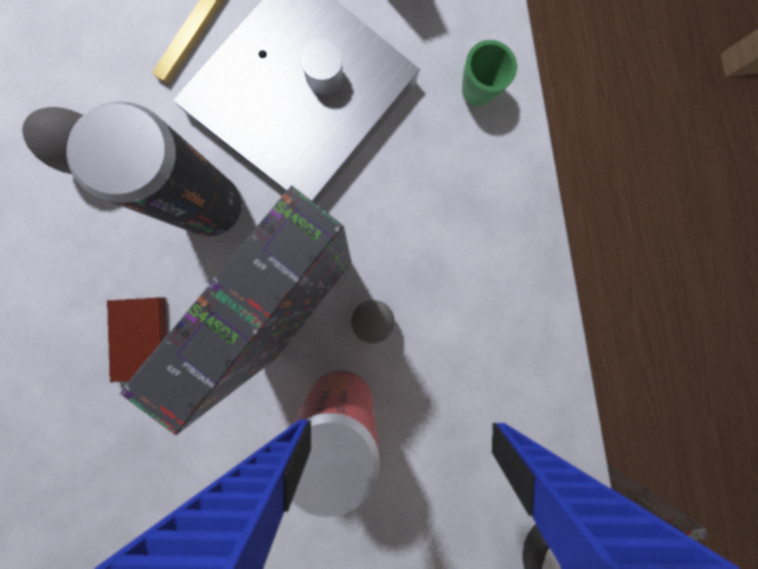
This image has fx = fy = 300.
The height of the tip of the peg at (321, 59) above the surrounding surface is 22mm.
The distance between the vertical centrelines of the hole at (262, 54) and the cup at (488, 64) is 227mm.
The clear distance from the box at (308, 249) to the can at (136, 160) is 85mm.
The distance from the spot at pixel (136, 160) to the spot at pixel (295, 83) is 179mm.
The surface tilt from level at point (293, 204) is 0°.
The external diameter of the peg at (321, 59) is 38mm.
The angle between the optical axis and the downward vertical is 4°.
